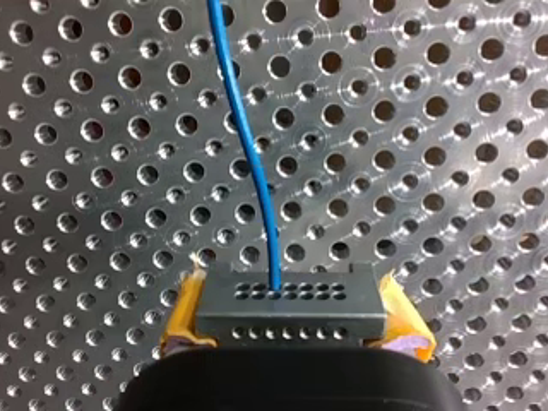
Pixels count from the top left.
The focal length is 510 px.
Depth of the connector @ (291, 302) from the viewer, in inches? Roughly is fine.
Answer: 5 inches
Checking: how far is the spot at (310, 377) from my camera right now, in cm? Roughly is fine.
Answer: 8 centimeters
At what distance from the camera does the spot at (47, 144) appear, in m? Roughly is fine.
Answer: 0.22 meters
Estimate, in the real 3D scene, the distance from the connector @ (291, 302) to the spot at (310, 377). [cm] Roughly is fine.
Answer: 4 centimeters
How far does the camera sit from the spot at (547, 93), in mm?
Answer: 201 millimeters
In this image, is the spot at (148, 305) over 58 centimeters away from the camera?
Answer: Nope
